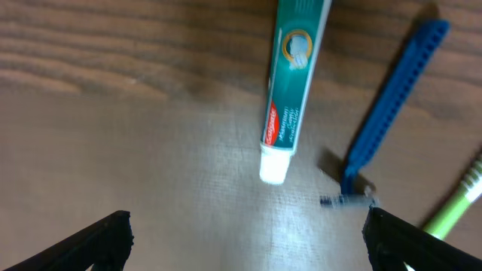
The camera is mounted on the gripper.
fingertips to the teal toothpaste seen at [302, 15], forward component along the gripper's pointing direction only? 6.1 centimetres.
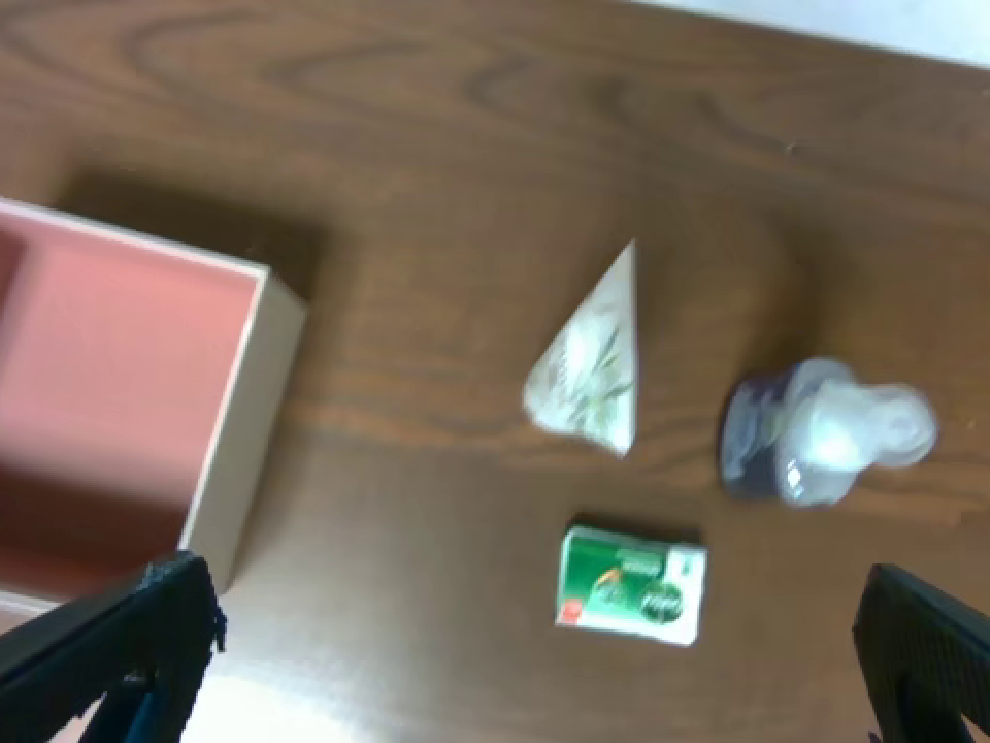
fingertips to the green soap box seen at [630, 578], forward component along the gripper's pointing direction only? 24.5 centimetres.
